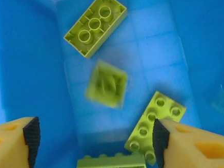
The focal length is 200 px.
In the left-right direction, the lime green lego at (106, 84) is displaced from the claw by 1.0 cm to the right.
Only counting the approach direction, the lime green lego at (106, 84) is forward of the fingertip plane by 8.3 cm.
